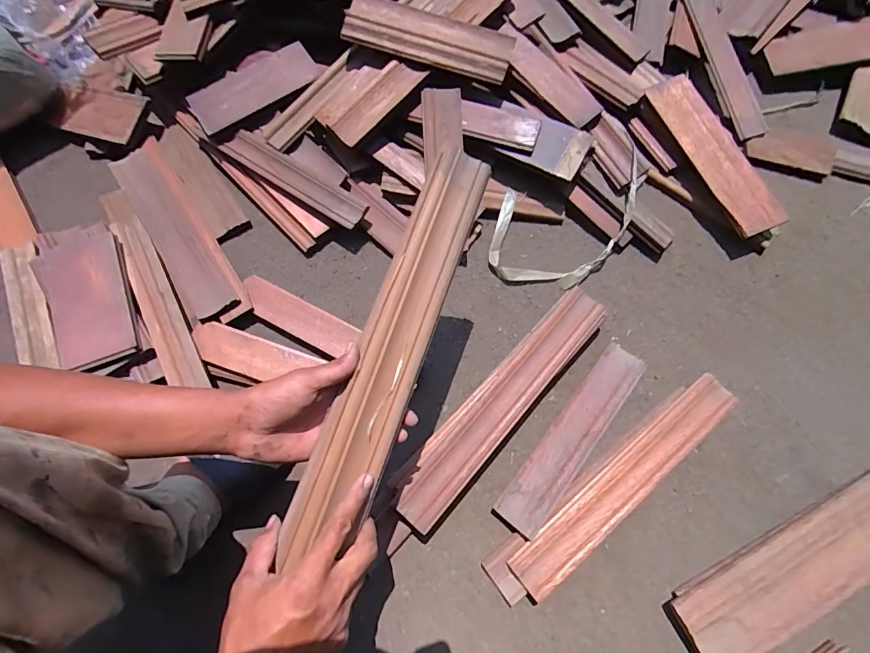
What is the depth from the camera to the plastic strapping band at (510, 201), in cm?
72.2
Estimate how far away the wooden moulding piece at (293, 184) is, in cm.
70.8
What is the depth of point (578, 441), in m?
0.608
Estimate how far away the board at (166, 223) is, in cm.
68.7
